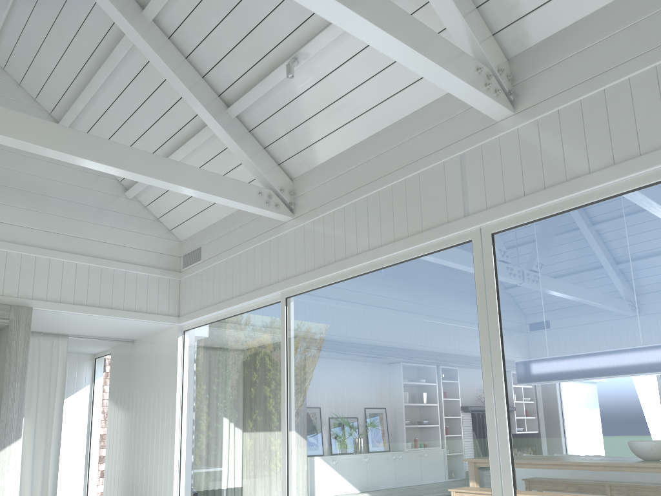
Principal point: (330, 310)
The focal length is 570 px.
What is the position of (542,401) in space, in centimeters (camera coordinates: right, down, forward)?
(123, 53, 331)

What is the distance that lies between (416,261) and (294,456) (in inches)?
80.6

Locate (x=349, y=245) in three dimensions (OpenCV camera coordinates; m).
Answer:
(0.16, -0.54, 4.71)

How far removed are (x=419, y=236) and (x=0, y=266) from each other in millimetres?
4268

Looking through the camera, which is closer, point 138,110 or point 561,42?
point 561,42

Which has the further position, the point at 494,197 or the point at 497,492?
the point at 494,197

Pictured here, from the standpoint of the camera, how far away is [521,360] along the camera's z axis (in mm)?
3443

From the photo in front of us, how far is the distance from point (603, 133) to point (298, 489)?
11.6ft

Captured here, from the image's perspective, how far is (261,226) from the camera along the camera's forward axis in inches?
227

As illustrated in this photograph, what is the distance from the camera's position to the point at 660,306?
2.90 metres

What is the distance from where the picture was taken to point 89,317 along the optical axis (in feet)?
20.7

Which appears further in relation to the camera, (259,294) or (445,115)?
(259,294)

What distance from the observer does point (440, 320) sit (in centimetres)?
395

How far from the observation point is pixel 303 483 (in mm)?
4839

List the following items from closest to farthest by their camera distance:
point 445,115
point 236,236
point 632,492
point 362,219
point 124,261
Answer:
point 632,492
point 445,115
point 362,219
point 236,236
point 124,261

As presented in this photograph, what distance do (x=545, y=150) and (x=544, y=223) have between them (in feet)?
1.48

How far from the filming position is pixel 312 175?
17.1ft

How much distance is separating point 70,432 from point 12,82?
16.8 ft

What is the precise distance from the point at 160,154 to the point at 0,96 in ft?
5.86

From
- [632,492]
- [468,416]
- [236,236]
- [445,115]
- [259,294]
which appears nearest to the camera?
[632,492]

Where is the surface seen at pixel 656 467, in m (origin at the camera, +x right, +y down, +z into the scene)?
(1.62, 0.78, 2.82)

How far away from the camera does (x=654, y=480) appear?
2.82 metres

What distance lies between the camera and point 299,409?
500 cm
